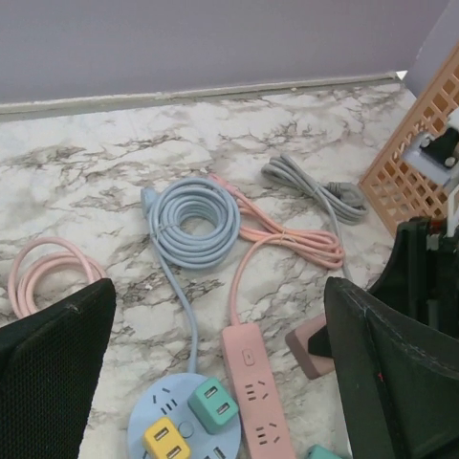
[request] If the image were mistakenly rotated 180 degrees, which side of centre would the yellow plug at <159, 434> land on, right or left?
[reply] Right
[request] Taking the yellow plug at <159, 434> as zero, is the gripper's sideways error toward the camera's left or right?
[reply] Right
